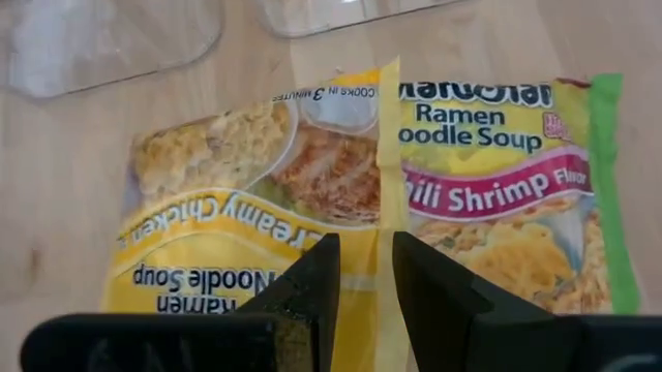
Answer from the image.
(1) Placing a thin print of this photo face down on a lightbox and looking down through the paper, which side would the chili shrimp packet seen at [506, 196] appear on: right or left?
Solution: left
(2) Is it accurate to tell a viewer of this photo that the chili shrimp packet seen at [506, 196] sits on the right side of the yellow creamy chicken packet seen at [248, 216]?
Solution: yes
